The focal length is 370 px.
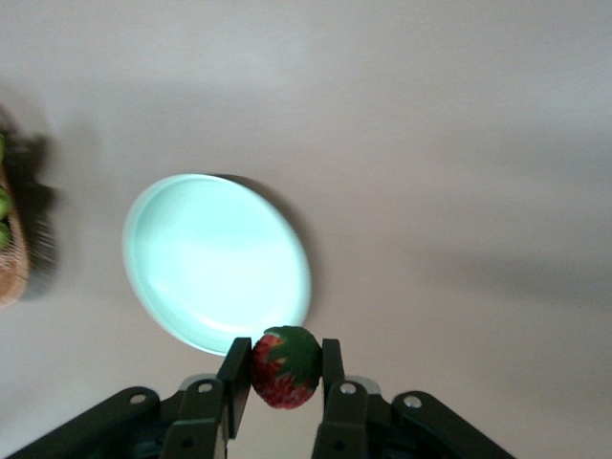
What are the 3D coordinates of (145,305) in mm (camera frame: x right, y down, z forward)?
(-179, 79, 406)

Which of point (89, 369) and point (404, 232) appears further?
point (89, 369)

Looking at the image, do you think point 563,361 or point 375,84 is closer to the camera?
point 375,84

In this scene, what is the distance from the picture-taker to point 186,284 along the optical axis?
408 millimetres

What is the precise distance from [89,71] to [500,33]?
37.1cm

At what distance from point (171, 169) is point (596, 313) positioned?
407mm

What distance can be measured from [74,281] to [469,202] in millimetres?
468

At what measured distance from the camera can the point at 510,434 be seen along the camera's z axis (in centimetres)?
36.5

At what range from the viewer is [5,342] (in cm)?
55.2

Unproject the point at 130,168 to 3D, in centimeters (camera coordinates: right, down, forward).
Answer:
(-18.8, -6.8, 38.9)

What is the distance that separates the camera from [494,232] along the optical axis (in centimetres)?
30.9

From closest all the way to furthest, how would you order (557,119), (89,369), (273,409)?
(557,119), (273,409), (89,369)

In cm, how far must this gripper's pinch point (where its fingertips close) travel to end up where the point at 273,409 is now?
31.8

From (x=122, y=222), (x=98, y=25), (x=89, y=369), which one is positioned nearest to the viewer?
(x=98, y=25)

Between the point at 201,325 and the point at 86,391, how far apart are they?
0.883 ft

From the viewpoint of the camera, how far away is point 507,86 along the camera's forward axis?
273mm

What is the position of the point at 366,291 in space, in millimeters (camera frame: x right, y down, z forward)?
(56, 56, 358)

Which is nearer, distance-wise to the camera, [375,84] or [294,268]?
[375,84]

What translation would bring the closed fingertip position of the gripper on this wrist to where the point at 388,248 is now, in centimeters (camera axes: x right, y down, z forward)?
(8.3, -4.9, 17.4)

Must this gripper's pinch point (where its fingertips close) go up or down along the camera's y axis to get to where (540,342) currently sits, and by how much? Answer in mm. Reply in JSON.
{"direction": "down", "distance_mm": 35}

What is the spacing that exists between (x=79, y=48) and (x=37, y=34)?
5.0 cm

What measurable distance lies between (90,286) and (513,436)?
50.5 centimetres

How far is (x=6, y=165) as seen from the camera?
1.421 ft

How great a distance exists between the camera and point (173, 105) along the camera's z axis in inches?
13.87

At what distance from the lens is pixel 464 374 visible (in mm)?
358

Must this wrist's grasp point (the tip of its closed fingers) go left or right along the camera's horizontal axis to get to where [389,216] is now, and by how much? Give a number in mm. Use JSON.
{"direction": "right", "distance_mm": 82}

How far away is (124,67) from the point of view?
0.354 meters
